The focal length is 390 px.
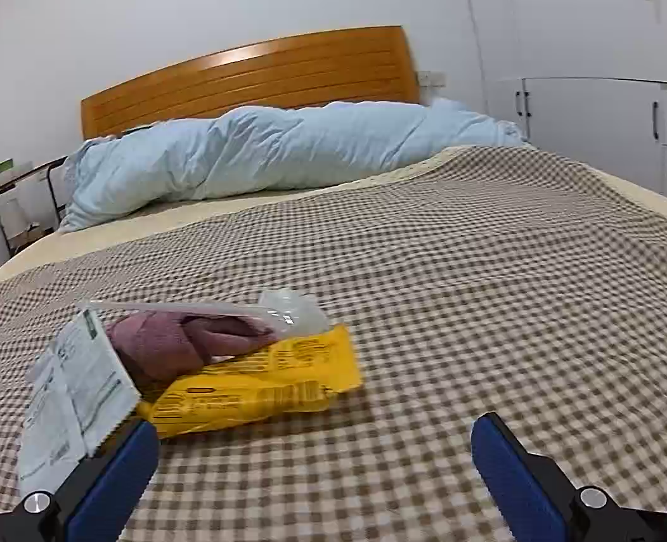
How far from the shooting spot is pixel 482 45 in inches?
71.74

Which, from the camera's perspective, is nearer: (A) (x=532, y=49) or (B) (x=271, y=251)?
(B) (x=271, y=251)

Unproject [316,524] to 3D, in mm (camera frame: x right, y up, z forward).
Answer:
(-7, -121, 159)

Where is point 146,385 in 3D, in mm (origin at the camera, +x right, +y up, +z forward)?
(-130, -78, 241)

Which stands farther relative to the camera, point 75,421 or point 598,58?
point 598,58

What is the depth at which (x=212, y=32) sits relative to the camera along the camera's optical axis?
171.0 cm

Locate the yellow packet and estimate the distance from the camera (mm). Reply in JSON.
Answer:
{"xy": [255, 388], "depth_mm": 234}

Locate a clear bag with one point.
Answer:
(280,309)

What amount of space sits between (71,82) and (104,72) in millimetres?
223

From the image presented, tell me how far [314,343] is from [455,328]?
4.78 inches

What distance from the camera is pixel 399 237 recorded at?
519 millimetres

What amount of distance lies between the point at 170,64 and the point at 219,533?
215.6cm

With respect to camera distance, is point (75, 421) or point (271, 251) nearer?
point (75, 421)

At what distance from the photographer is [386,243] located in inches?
19.93

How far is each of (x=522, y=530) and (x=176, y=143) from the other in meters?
1.176

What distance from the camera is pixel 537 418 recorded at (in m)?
0.201

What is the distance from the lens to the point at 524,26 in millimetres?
1394

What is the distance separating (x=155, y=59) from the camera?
1710 millimetres

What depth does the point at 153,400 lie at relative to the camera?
0.227 m
